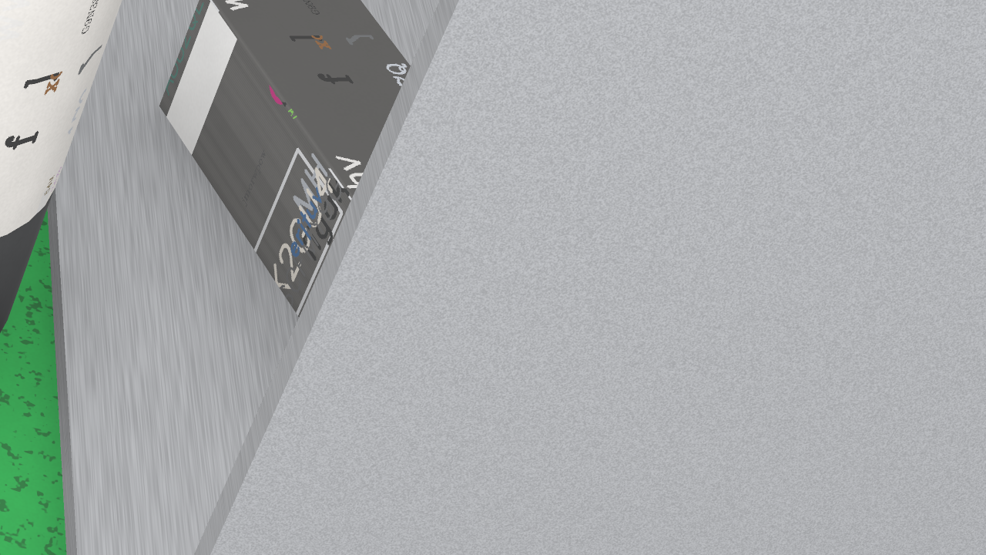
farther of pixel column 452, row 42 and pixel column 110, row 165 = pixel column 110, row 165
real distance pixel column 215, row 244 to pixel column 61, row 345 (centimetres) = 6.0
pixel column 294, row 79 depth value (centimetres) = 62.6
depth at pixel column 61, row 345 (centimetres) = 58.3
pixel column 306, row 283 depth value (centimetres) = 61.5
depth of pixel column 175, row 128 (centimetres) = 65.8
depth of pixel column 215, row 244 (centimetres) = 62.9
